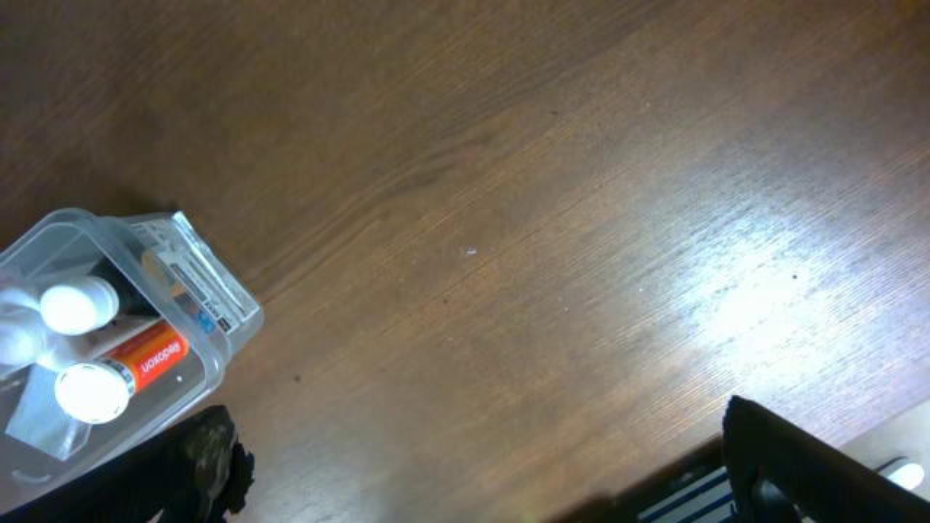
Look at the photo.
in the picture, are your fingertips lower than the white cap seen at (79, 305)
yes
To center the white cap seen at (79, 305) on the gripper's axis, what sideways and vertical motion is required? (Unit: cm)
left: 20.7 cm / down: 5.6 cm
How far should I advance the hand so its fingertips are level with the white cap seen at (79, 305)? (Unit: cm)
approximately 14.6 cm
